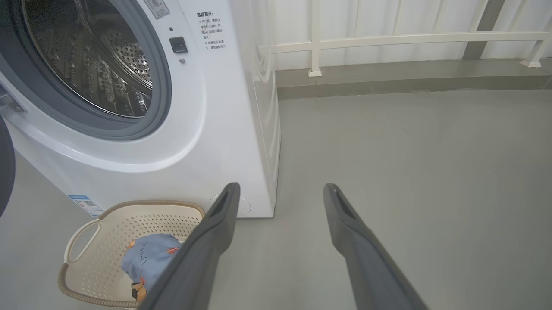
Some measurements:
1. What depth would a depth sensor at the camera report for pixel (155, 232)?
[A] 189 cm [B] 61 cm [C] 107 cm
[B] 61 cm
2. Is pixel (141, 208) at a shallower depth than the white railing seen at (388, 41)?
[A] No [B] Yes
[B] Yes
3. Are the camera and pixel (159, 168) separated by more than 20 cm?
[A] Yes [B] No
[A] Yes
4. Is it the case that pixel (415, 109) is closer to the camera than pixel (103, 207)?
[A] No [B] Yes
[A] No
